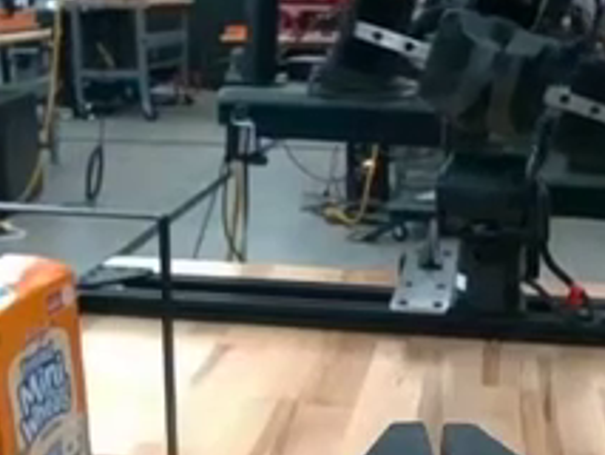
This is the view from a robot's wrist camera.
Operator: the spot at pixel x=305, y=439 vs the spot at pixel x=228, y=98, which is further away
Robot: The spot at pixel x=228, y=98
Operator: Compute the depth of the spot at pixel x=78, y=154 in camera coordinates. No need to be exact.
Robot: 5.4 m
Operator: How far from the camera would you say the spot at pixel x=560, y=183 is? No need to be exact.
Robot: 1.1 m
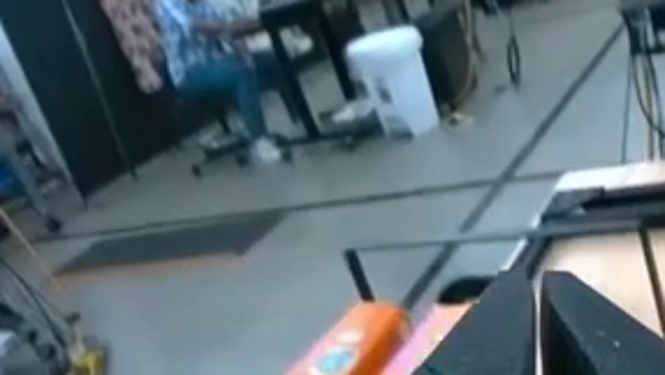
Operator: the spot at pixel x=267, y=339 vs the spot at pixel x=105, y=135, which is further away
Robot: The spot at pixel x=105, y=135
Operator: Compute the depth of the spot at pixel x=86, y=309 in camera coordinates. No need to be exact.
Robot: 3.7 m
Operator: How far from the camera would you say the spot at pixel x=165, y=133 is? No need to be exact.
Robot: 6.1 m
